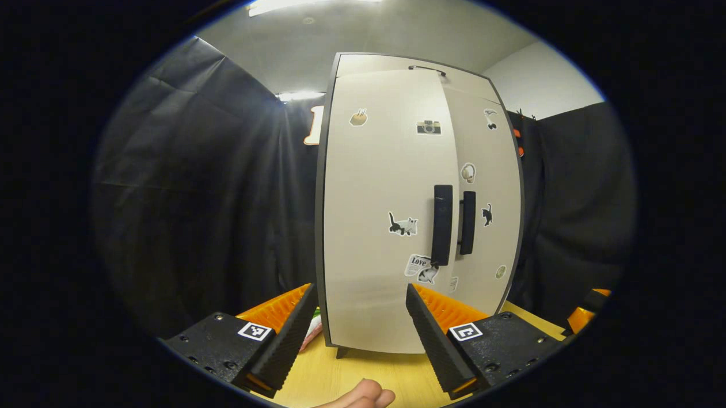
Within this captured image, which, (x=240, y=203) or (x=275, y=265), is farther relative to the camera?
(x=275, y=265)

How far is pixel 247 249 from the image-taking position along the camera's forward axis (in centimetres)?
63.1

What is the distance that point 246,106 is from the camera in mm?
564

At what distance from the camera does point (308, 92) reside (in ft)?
2.939

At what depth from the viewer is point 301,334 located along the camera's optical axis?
0.284ft

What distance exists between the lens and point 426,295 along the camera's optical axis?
0.387 ft

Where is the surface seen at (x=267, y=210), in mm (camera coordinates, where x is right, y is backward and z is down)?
(-456, -794, 34)

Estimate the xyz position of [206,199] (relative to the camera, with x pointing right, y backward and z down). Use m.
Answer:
(-0.497, -0.427, -0.018)

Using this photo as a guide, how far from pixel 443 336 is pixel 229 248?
2.321 feet

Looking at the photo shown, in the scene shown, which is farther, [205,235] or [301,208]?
[301,208]

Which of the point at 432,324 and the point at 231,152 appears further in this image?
the point at 231,152

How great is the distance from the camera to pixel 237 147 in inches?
22.30

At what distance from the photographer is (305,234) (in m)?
0.894

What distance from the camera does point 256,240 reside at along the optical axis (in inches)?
27.42

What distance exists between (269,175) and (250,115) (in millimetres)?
347

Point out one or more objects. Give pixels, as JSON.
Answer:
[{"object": "shoe cabinet", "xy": [420, 209]}]

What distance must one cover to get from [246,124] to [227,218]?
446 millimetres

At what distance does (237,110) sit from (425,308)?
851 millimetres
